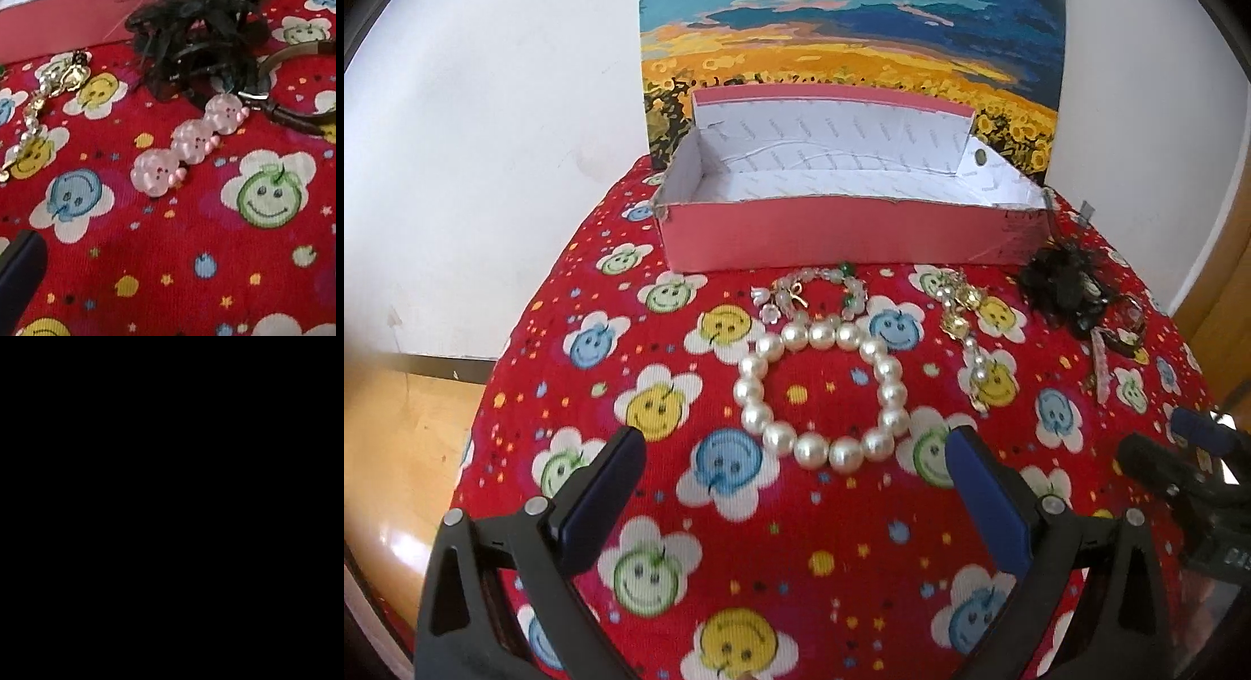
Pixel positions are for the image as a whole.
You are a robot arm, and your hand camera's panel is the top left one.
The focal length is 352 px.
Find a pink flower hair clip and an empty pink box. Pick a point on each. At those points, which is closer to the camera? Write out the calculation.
Pink flower hair clip: at (190, 144), depth ≈ 15.2 cm
Empty pink box: at (53, 21), depth ≈ 21.3 cm
Compare the depths: 15.2 < 21.3
Answer: pink flower hair clip
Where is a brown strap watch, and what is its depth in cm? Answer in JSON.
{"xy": [328, 84], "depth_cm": 17.6}
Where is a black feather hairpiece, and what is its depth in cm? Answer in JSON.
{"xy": [202, 32], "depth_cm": 17.0}
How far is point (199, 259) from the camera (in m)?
0.12
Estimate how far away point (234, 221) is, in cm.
13.3
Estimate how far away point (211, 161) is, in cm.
15.5
